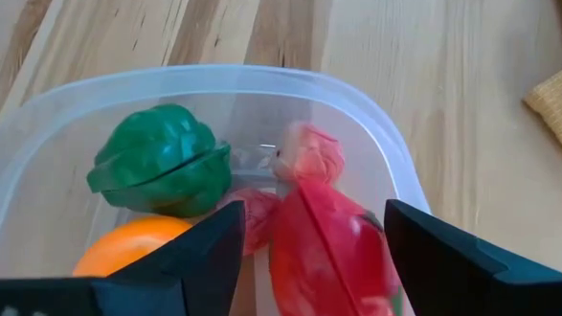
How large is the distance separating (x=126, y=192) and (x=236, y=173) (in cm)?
5.5

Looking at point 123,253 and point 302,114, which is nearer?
point 123,253

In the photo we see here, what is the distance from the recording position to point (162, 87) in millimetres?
175

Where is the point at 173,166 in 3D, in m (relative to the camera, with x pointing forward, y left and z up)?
(0.119, 0.041, -0.003)

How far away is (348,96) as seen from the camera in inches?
6.70

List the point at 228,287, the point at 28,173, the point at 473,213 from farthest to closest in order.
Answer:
the point at 28,173 > the point at 473,213 > the point at 228,287

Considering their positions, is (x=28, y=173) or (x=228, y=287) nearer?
(x=228, y=287)

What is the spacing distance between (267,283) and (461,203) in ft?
0.343

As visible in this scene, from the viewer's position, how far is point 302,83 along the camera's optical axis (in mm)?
173

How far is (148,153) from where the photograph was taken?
0.120 metres

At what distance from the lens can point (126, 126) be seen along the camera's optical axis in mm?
126

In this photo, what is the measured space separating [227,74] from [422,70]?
0.363 ft

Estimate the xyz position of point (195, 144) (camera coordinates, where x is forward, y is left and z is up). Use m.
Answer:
(0.123, 0.034, 0.005)

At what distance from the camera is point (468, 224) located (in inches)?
5.90

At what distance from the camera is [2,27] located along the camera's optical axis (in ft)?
0.657

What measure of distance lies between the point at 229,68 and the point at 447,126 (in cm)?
12.5

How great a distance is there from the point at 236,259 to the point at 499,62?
180 mm

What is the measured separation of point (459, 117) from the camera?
0.539ft

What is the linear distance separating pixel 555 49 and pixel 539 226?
0.335 feet

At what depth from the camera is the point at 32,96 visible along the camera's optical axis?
18.7 centimetres

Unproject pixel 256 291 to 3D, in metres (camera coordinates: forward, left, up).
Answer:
(0.149, 0.012, -0.064)

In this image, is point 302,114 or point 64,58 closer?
point 302,114

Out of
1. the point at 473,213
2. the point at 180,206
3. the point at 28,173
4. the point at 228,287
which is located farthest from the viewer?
the point at 28,173
